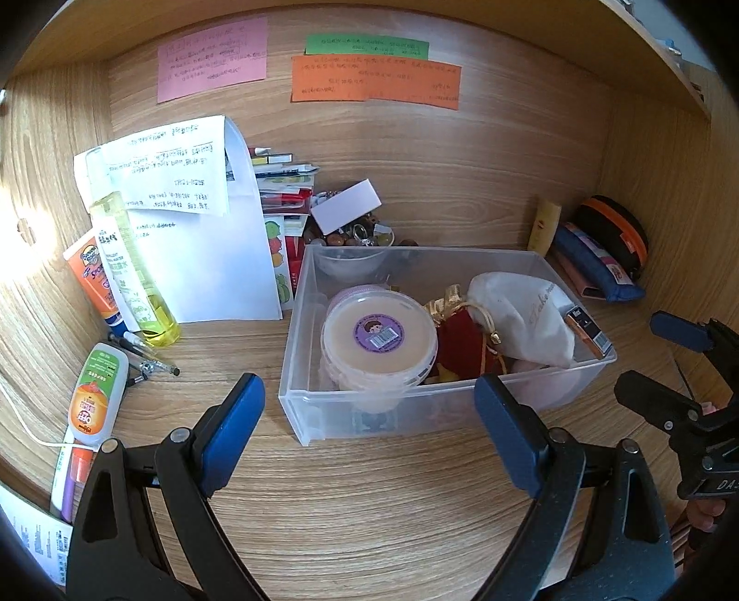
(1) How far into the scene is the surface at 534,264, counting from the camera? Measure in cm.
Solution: 28.0 cm
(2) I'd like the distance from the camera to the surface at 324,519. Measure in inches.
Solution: 5.8 in
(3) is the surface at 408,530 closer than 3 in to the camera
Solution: No
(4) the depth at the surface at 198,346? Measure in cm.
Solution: 25.7 cm
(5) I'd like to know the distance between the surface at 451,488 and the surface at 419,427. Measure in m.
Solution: 0.055 m
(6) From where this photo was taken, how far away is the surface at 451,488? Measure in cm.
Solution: 16.4 cm
